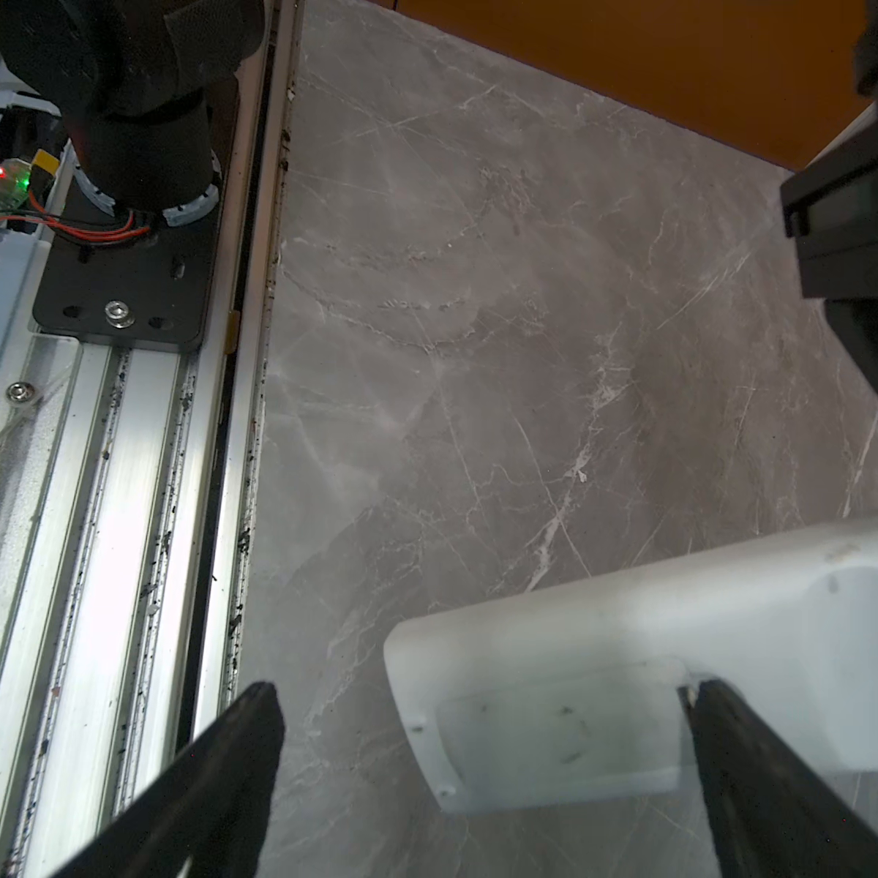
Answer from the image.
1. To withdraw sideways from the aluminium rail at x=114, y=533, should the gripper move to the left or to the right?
Right
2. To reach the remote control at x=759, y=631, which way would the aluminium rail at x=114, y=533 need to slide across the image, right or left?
Right
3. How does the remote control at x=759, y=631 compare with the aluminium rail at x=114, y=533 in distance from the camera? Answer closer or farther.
Closer
